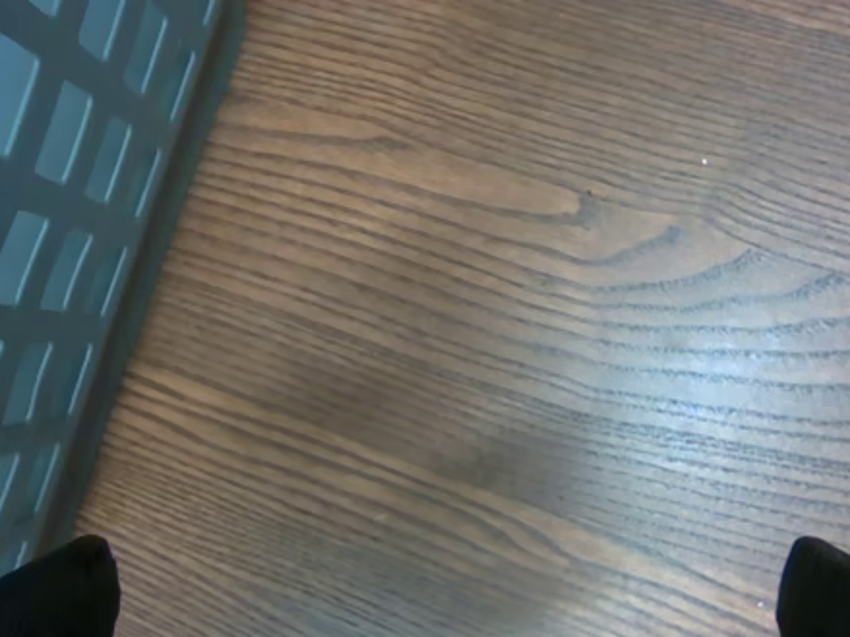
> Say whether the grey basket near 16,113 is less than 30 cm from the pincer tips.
yes
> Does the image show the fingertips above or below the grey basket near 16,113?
below
